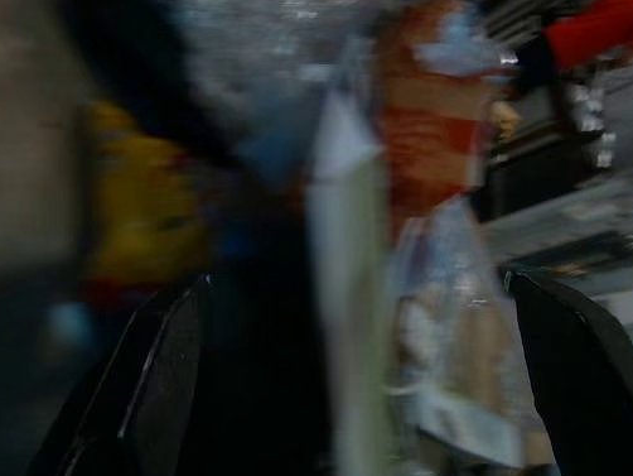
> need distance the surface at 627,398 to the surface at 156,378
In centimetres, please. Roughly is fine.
7 cm or so.
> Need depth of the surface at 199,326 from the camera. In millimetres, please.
It's 103 mm away.
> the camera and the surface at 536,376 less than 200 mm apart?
yes
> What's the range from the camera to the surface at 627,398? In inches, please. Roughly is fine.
Close to 3 in.
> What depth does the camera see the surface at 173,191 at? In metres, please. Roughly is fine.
0.19 m or so.
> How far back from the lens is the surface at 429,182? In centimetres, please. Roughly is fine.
23 cm.
